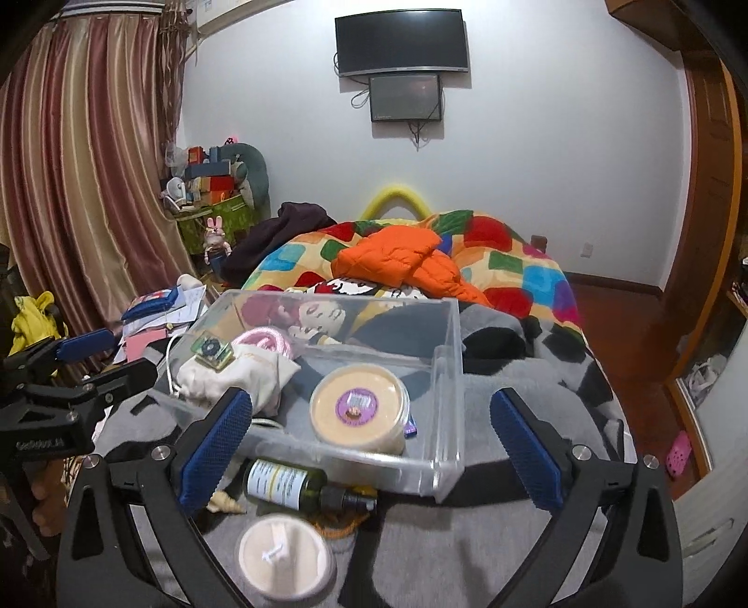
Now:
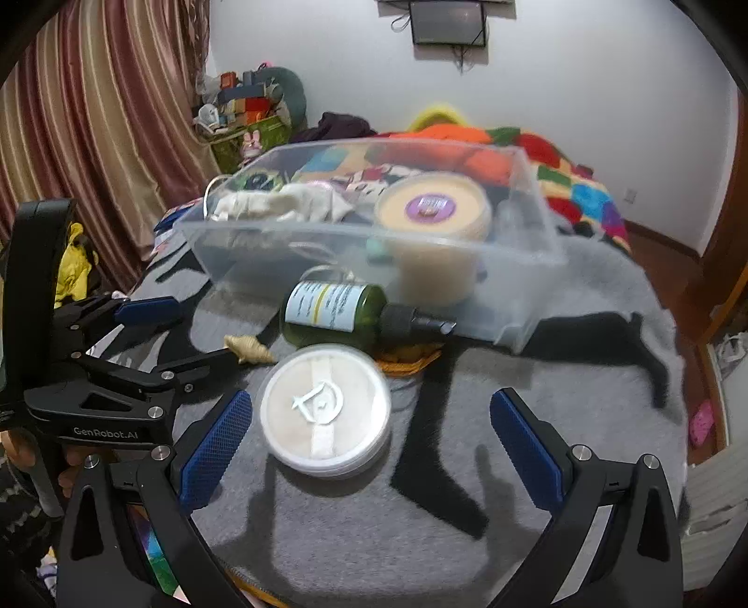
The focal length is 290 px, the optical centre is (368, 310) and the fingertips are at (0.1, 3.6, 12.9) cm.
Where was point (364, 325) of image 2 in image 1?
[308, 497]
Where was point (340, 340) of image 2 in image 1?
[291, 512]
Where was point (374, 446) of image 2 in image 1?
[321, 584]
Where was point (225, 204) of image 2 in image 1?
[185, 376]
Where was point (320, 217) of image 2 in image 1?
[268, 394]
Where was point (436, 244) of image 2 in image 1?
[358, 458]
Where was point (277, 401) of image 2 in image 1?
[250, 553]
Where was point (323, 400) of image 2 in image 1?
[282, 556]
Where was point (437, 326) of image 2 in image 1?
[363, 503]
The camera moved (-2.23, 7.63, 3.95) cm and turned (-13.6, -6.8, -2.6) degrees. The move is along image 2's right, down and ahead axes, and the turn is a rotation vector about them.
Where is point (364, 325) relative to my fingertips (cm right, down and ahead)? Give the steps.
Match in image 1: (308, 497)
Lens distortion: too large to triangulate
Estimated depth ≈ 14.1 cm
Right of the camera = (x - centre x) * depth / focal length = (364 - 368) * 14.1 / 290 = -0.2 cm
Down from the camera = (y - centre y) * depth / focal length = (325 - 310) * 14.1 / 290 = 0.7 cm
Offset = (right, down, depth) - fingertips = (-0.2, 0.7, 14.1) - (0.1, 3.6, 12.9) = (-0.3, -2.9, 1.2) cm
Would the fingertips close on that exact spot? no
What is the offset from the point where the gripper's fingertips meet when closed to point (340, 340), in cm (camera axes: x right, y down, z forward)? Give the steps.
Match in image 1: (291, 512)
Lens distortion: too large to triangulate
Estimated depth ≈ 14.5 cm
Right of the camera = (x - centre x) * depth / focal length = (340 - 368) * 14.5 / 290 = -1.4 cm
Down from the camera = (y - centre y) * depth / focal length = (340 - 310) * 14.5 / 290 = 1.5 cm
Offset = (right, down, depth) - fingertips = (-1.4, 1.5, 14.5) - (0.1, 3.6, 12.9) = (-1.5, -2.1, 1.6) cm
Would the fingertips close on that exact spot? no
